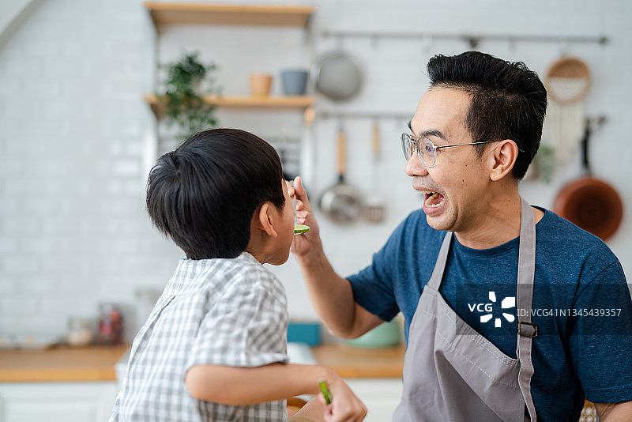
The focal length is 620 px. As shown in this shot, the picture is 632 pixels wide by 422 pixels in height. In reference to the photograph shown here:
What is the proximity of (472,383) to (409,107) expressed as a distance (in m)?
2.27

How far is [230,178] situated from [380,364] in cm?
201

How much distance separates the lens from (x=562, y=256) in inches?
59.1

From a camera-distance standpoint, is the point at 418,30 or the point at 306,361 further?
the point at 418,30

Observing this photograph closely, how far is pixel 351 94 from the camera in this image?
3484 mm

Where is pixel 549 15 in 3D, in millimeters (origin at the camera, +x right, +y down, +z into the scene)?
(1363, -1141, 3594)

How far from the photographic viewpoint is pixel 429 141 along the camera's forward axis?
5.12ft

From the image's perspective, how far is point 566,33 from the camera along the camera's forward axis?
3.60 meters

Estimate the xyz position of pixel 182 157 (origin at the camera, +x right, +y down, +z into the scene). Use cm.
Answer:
(-25, -10, 115)

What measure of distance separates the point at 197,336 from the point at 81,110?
2.76m

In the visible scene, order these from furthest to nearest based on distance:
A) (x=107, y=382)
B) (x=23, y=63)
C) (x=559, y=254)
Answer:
(x=23, y=63)
(x=107, y=382)
(x=559, y=254)

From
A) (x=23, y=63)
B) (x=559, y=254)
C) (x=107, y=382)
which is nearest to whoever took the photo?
(x=559, y=254)

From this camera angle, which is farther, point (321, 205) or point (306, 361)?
point (321, 205)

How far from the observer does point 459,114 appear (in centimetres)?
154

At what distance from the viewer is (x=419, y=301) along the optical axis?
69.0 inches

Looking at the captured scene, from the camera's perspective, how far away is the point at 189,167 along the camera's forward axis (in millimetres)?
1135

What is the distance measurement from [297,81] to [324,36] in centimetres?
38

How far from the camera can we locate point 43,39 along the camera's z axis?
3.39 m

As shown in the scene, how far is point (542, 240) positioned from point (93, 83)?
2712mm

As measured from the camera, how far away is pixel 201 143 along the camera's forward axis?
116 cm

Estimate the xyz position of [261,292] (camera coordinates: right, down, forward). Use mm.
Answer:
(-93, 137, 1038)

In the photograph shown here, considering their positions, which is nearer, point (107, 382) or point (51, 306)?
point (107, 382)

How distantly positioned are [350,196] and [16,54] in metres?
1.99
